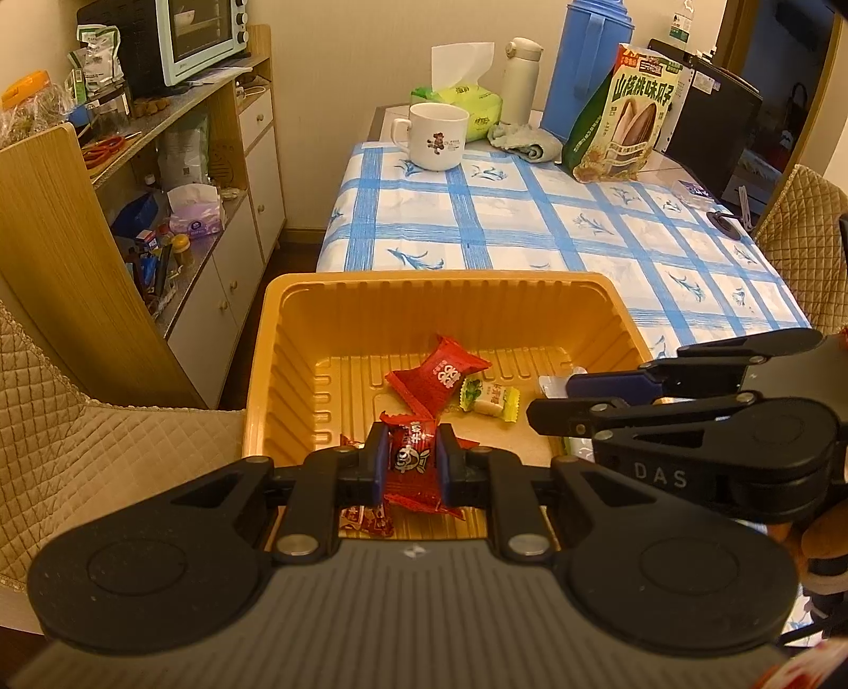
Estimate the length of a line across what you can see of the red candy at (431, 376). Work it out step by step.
Real size ≈ 5.8 cm
Edges: (406, 402), (462, 347)
Size in pixels = √((462 - 406)² + (402 - 347)²) = 78 px
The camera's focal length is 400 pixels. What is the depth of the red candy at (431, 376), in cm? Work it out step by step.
Distance from the camera = focal length · real size / size in pixels = 400 · 5.8 / 78 = 29.7 cm
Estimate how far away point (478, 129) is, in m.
0.60
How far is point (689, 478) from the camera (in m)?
0.09
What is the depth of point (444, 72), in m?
0.53
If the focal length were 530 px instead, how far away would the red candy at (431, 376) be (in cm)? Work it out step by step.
Distance from the camera = focal length · real size / size in pixels = 530 · 5.8 / 78 = 39.4 cm
